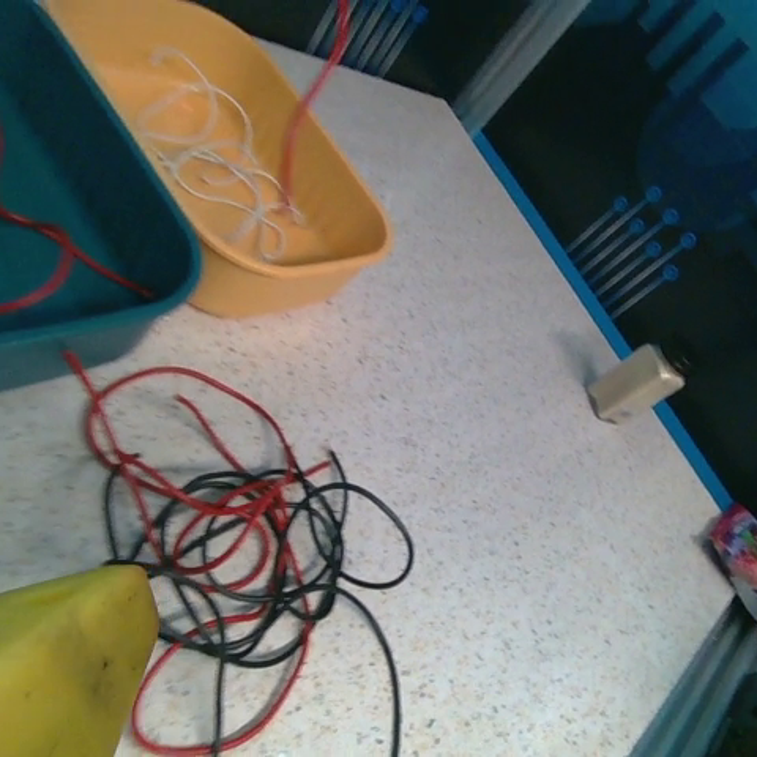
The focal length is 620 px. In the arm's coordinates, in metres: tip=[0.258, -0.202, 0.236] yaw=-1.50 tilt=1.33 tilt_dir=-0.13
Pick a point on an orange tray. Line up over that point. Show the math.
Orange tray: at (338, 237)
Where the gripper would land: below the image
Offset right in the image ≈ 0.030 m
Offset up in the image ≈ 0.369 m
Image right, in the arm's axes = (cos(yaw), sin(yaw)) = (cos(-1.50), sin(-1.50)) = (0.071, -0.997)
Image up, in the arm's axes = (-sin(yaw), cos(yaw)) = (0.997, 0.071)
Move = offset right * image right + offset up * image up = 0.030 * (0.071, -0.997) + 0.369 * (0.997, 0.071) = (0.370, -0.004) m
Target = tip + move = (0.258, -0.202) + (0.370, -0.004) = (0.628, -0.206) m
Distance to move = sqrt(0.370^2 + (-0.004)^2) = 0.370 m
Lined up before moving (within 0.02 m)? 0.370 >= 0.02, so no
